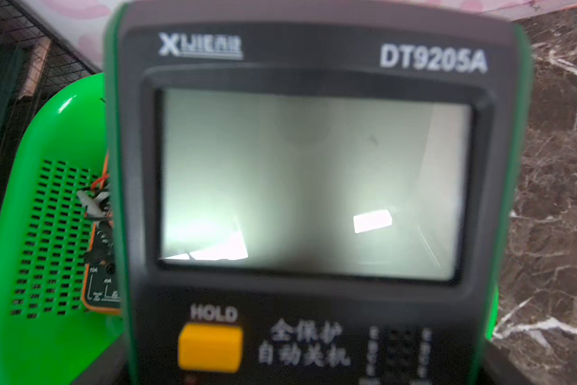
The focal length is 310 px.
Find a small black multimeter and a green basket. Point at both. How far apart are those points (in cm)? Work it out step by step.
Small black multimeter: pixel (316, 126), depth: about 6.2 cm
Green basket: pixel (37, 340), depth: about 25.2 cm
Offset across the image: about 26.6 cm
Depth offset = 25.2 - 6.2 = 19.0 cm
Total distance = sqrt(offset across the image^2 + depth offset^2) = sqrt(26.6^2 + 19.0^2) = 32.7 cm
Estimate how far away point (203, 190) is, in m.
0.064
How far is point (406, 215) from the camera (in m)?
0.064
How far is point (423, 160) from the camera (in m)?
0.063
